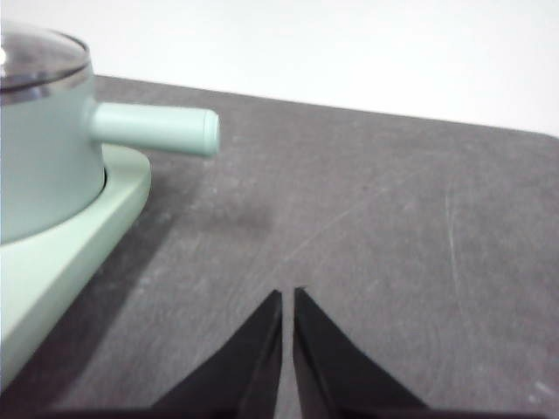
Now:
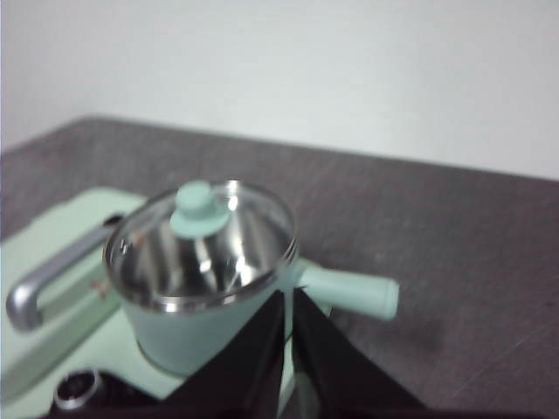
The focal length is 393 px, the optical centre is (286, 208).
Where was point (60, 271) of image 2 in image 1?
out of view
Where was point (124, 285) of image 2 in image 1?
out of view
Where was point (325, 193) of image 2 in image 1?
hidden
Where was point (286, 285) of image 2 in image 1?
[73, 114]
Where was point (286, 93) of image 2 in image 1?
[95, 14]
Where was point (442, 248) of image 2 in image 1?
[270, 154]
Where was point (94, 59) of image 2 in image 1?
out of view
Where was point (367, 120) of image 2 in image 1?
[190, 48]
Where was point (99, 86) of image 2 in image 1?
out of view
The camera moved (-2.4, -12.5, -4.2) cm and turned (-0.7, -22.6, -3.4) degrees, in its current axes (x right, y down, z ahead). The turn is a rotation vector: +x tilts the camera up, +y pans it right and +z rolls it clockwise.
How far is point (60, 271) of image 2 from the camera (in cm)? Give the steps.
Match in image 1: out of view, so can't triangulate
Depth by eye: about 33.7 cm
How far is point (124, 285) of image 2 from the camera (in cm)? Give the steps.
Match in image 1: out of view, so can't triangulate
Depth by eye: about 29.9 cm
